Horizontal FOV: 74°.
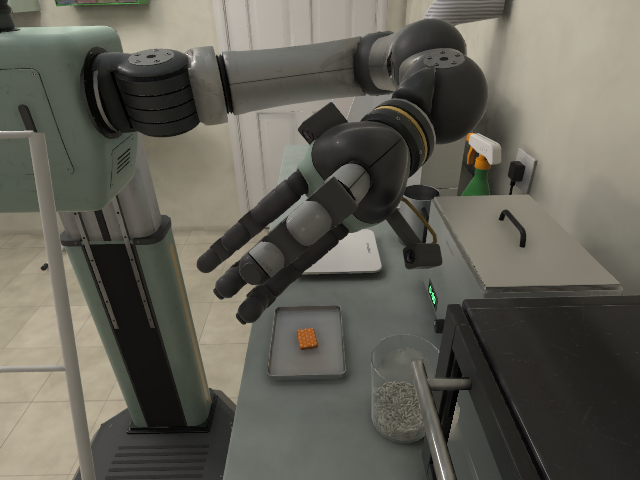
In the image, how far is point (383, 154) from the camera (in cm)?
27.0

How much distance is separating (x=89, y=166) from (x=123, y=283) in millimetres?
426

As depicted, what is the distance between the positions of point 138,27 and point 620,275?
2.42m

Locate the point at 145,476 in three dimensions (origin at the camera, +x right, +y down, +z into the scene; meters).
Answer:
(-0.482, 0.653, 1.163)

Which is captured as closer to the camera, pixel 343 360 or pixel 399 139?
pixel 399 139

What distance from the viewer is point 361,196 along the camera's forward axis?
248 millimetres

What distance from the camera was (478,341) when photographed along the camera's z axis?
0.35 m

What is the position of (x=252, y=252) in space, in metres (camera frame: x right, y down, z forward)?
(-0.036, 0.007, 0.223)

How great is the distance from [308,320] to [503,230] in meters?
0.35

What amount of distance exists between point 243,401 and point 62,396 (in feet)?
4.94

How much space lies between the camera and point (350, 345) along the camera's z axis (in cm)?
69.4

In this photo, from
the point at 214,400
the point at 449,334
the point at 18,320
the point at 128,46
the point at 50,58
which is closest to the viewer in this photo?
the point at 449,334

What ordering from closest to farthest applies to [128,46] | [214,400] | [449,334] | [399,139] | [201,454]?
[399,139] < [449,334] < [201,454] < [214,400] < [128,46]

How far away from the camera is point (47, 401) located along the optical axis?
1.69m

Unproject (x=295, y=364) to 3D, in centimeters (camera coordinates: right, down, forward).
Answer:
(-3.8, 19.5, 65.9)

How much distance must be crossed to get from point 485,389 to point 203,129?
97.24 inches

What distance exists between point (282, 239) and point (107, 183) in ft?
1.88

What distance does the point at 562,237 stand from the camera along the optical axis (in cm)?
61.6

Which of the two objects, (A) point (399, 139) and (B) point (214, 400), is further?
(B) point (214, 400)

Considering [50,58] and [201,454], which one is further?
[201,454]

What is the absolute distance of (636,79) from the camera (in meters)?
0.62

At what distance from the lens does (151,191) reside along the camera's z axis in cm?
93.7

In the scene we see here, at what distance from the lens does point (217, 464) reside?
1.19 meters
